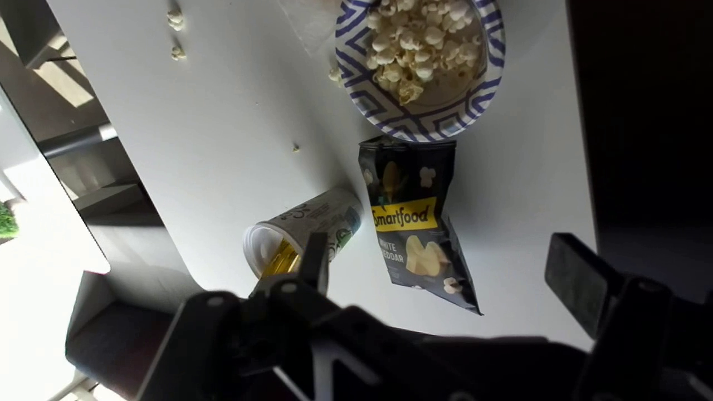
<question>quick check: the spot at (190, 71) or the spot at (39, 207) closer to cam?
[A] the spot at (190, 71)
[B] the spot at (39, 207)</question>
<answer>A</answer>
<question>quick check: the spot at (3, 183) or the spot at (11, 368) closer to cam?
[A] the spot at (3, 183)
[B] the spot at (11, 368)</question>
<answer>A</answer>
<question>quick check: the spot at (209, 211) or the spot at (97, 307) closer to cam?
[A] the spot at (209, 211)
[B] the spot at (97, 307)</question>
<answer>A</answer>
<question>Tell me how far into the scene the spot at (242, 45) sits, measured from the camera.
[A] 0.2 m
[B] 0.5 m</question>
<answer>B</answer>
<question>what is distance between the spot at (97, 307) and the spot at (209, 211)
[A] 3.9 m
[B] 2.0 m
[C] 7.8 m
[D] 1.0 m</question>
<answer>B</answer>
